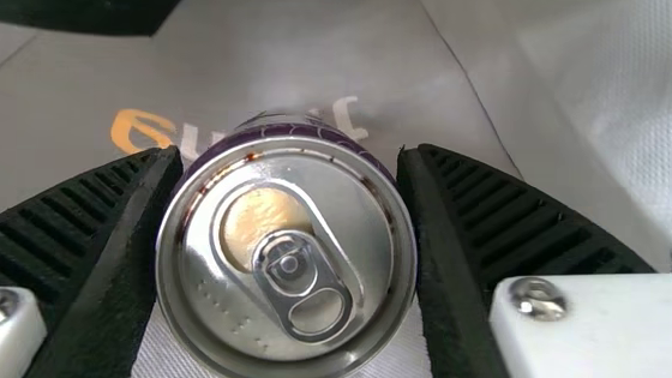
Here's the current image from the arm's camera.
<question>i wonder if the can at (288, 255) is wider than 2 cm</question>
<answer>Yes.</answer>
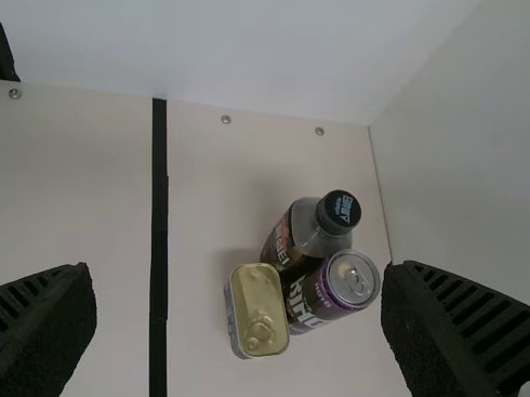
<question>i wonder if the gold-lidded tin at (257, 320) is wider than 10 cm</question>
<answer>No.</answer>
